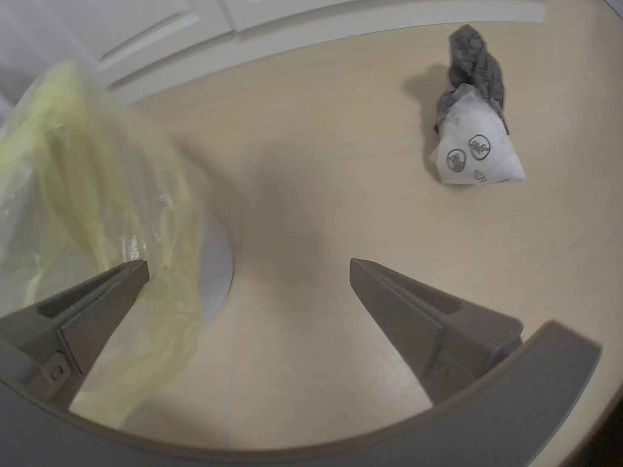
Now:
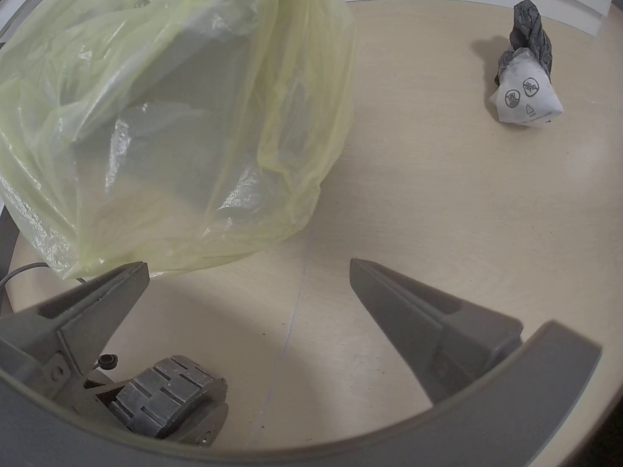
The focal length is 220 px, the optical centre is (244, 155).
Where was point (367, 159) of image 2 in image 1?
[285, 265]
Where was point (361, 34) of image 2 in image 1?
[277, 98]
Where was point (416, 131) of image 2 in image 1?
[340, 220]
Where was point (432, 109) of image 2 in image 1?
[358, 187]
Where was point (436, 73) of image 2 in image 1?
[362, 135]
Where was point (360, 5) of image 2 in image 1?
[277, 60]
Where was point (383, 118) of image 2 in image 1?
[302, 210]
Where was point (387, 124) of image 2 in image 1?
[306, 216]
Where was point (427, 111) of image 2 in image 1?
[352, 192]
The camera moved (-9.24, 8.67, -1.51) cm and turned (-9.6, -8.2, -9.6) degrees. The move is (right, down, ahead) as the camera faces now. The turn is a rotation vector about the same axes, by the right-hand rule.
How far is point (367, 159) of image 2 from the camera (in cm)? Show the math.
Match in image 1: (285, 265)
Lens distortion: too large to triangulate
Estimated depth: about 25.3 cm
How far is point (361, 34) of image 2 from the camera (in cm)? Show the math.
Match in image 1: (277, 98)
Lens distortion: too large to triangulate
Estimated depth: about 35.7 cm
